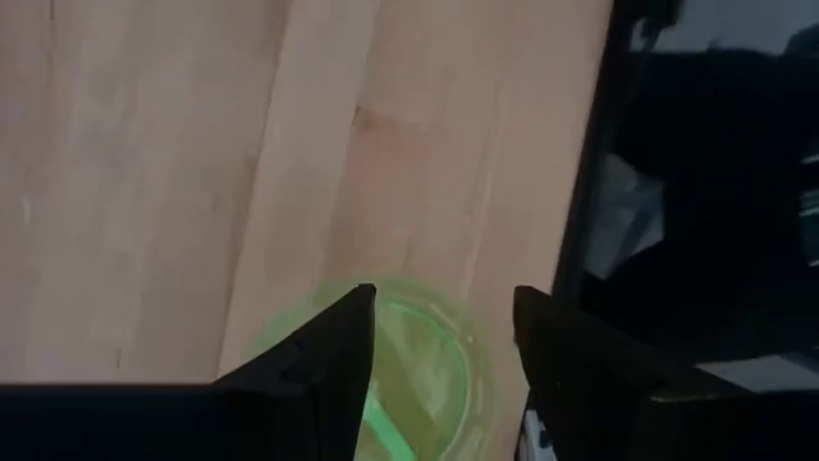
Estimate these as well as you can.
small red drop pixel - no small red drop in view
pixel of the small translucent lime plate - (416, 365)
